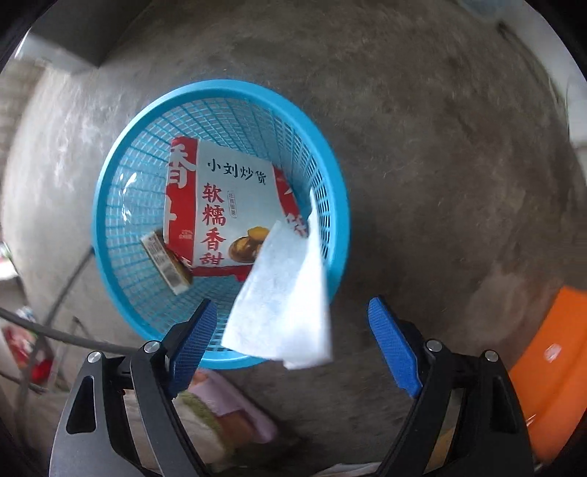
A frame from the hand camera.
1. Between point (110, 175) and point (377, 122), which is nearer the lens?
point (110, 175)
2. How far is point (277, 150) from me, looking through this camera in cm?
roughly 23.0 cm
3. Need the camera-distance difference: point (154, 86) minus point (314, 164). I need it in cm.
roughly 20.0 cm
